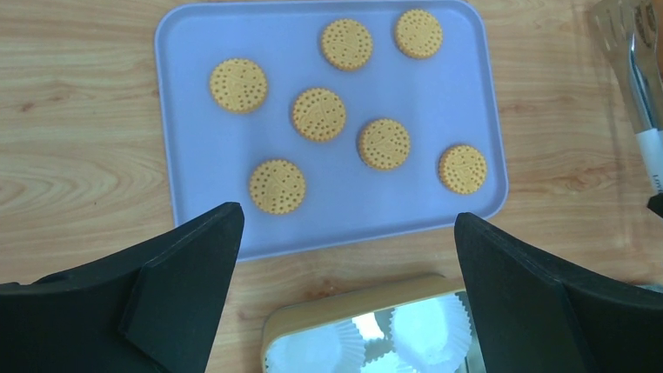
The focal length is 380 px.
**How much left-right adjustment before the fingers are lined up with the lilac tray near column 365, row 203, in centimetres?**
right by 1.4 cm

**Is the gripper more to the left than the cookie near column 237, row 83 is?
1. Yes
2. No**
2. No

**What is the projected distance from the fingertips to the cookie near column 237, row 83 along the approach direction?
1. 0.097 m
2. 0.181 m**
2. 0.181 m

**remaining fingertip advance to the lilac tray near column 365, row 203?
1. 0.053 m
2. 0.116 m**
2. 0.116 m

